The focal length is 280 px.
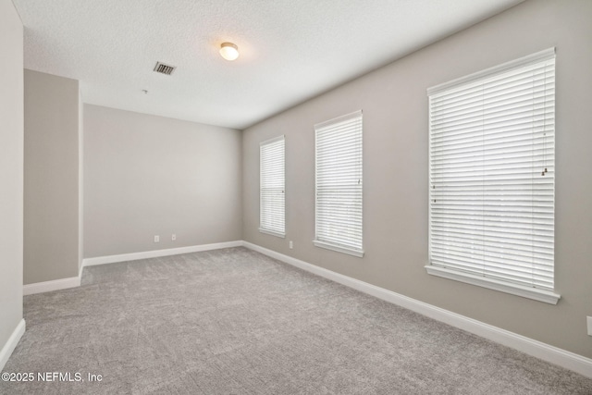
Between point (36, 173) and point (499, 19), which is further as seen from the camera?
point (36, 173)

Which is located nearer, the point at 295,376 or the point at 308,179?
the point at 295,376

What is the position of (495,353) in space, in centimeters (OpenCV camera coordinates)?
(157, 123, 219)

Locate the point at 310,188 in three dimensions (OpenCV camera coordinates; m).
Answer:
(0.23, -0.15, 4.53)

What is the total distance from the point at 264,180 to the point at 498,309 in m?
4.41

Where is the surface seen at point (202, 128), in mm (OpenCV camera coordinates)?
(-2051, -1515, 6086)

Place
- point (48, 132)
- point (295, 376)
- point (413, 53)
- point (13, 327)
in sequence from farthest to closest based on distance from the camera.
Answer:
point (48, 132)
point (413, 53)
point (13, 327)
point (295, 376)

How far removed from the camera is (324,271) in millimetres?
4188

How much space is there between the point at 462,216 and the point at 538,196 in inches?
23.2

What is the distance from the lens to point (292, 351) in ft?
7.34

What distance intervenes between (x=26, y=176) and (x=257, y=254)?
3.67 metres

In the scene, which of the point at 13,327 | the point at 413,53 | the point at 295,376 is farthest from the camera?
the point at 413,53

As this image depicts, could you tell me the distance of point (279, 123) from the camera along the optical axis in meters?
5.27

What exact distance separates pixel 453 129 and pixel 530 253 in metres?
1.23

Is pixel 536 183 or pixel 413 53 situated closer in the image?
pixel 536 183

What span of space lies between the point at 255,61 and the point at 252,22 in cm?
73

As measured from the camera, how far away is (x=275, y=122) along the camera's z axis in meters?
5.41

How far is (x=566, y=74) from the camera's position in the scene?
2.01m

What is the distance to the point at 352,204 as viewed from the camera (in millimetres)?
3746

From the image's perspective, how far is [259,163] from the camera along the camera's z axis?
5.95m

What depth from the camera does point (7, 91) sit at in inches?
85.4

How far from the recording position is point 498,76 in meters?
2.35

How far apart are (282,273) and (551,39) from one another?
3.94m
